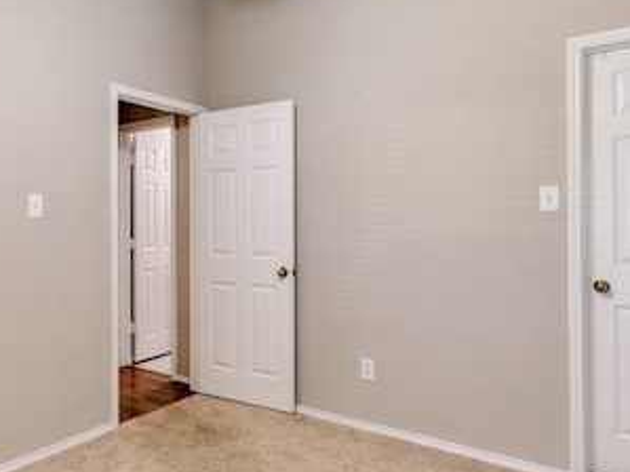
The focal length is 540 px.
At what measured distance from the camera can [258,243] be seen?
3.40 metres

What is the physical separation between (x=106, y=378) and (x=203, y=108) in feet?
6.05

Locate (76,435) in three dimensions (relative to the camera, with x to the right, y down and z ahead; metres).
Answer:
(-1.28, 1.06, 2.75)

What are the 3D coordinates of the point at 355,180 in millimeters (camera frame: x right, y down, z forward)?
(199, -320, 3123)

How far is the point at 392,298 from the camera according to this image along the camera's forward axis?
9.99 ft

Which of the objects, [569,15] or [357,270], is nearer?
[569,15]

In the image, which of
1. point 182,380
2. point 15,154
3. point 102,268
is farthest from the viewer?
point 182,380

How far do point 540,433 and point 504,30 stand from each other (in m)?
1.89

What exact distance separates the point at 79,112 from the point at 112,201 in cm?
52

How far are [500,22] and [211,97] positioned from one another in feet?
6.00

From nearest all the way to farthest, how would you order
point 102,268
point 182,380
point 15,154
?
point 15,154
point 102,268
point 182,380

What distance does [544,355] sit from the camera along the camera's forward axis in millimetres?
2684

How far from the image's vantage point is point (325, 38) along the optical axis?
319 centimetres

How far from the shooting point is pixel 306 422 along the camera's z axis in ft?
10.5

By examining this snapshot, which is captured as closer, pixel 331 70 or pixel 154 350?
pixel 331 70

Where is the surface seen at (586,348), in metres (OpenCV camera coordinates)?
(1.18, 0.50, 2.65)

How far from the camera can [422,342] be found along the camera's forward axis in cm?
297

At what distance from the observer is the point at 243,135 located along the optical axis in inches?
135

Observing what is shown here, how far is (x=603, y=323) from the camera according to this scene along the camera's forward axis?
2659 mm

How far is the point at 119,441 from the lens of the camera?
2.81 meters

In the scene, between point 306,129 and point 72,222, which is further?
point 306,129

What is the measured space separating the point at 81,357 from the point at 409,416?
178cm

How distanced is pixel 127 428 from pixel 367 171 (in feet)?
6.49
